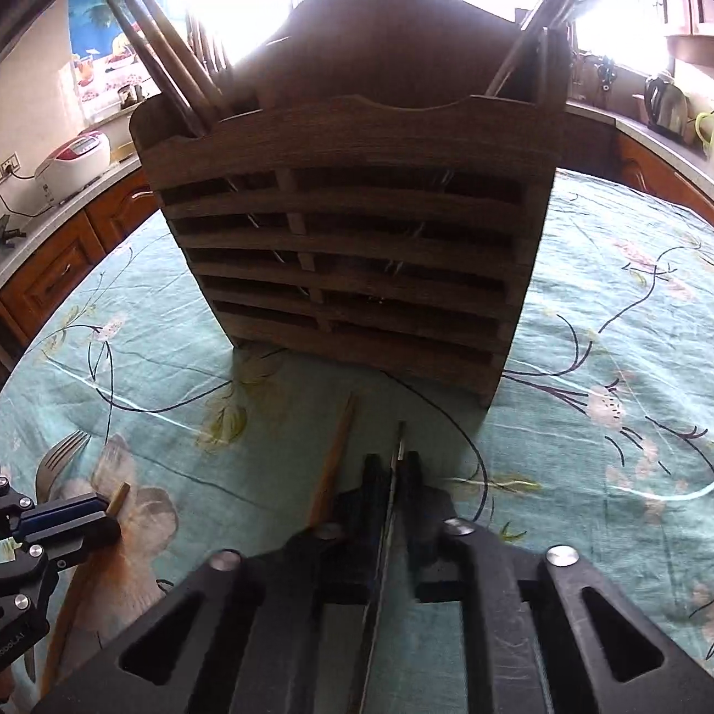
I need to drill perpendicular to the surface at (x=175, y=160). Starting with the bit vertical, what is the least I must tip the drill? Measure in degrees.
89

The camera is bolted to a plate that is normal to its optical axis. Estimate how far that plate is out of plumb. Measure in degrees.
49

